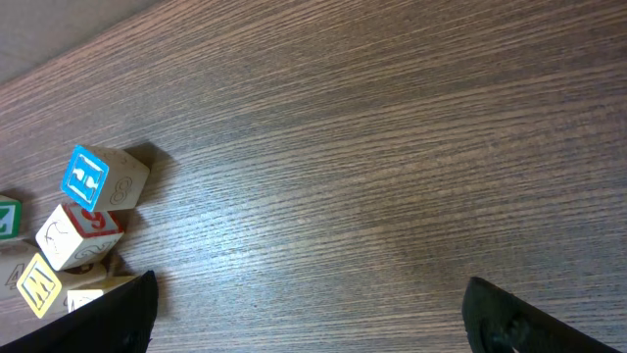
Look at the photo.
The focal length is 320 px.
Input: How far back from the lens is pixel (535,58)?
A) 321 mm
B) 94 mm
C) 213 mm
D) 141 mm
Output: D) 141 mm
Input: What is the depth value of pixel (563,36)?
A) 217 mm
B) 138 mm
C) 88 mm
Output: B) 138 mm
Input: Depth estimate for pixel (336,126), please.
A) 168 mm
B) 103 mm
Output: A) 168 mm
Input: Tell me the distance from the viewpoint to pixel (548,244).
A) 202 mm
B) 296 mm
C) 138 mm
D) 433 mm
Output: C) 138 mm
